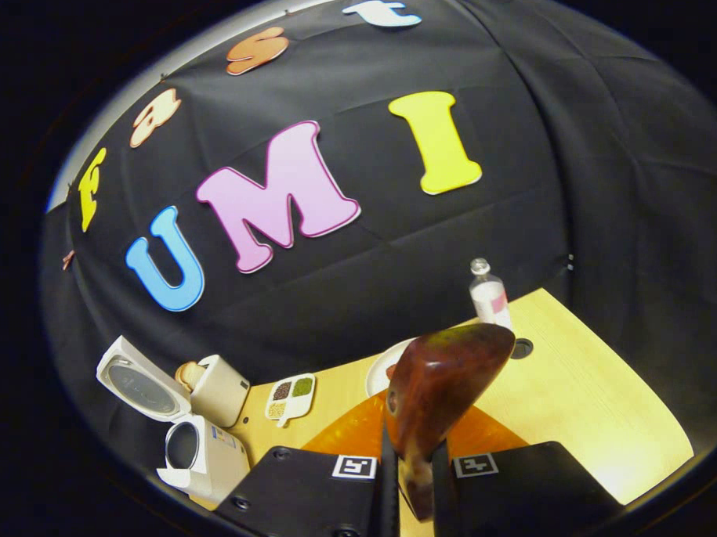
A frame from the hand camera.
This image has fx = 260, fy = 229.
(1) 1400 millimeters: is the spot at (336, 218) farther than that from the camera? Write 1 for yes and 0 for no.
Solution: 0
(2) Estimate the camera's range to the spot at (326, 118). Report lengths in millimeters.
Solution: about 542 millimeters
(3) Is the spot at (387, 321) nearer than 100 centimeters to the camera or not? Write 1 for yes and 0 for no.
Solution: 1
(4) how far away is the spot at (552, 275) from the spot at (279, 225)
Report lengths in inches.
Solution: about 34.6 inches
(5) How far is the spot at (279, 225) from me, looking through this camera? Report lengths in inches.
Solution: about 24.3 inches
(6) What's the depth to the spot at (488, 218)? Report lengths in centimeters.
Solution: about 62.5 centimeters
